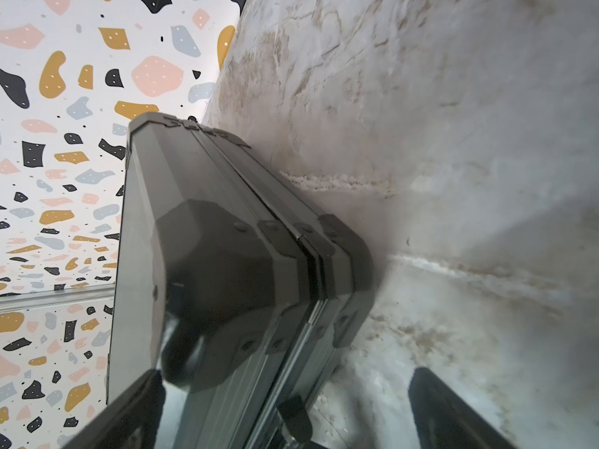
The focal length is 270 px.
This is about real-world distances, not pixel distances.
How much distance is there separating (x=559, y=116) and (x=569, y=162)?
0.015m

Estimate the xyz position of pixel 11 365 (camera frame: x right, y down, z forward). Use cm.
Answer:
(-72.0, 32.9, 63.6)

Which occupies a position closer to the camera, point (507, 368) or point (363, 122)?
point (507, 368)

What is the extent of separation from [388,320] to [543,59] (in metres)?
0.118

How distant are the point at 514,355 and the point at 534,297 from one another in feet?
0.073

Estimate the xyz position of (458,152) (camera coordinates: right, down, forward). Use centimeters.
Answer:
(6.8, -2.9, 12.0)

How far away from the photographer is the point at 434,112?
128 mm

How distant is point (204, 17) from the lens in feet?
1.016

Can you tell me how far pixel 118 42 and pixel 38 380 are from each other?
31.64 inches

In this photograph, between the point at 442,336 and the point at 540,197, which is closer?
the point at 540,197

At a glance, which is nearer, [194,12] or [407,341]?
[407,341]

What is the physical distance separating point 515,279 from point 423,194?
0.048 meters

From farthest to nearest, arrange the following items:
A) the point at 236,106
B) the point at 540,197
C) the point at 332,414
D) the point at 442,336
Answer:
the point at 236,106
the point at 332,414
the point at 442,336
the point at 540,197

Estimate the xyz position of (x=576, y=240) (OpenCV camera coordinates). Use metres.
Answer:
(0.090, 0.005, 0.092)

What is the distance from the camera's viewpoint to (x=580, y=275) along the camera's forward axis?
0.092 meters

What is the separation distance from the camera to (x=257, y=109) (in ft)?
0.838

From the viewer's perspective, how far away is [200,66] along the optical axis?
1.170 ft

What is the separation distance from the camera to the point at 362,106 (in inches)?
6.29

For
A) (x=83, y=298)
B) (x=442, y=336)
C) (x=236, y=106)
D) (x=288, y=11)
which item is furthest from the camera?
(x=83, y=298)

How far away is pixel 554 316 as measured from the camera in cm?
9.7

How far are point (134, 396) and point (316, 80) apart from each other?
0.624 feet

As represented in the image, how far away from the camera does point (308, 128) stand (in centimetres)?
19.8

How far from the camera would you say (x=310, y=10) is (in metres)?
0.196
